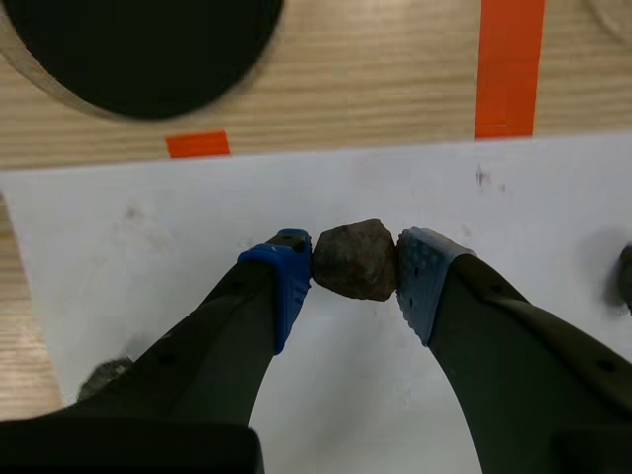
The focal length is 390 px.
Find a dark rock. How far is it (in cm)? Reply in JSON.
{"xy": [354, 259], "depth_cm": 12.6}
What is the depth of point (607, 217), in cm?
13.9
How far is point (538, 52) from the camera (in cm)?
12.2
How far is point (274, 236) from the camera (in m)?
0.136
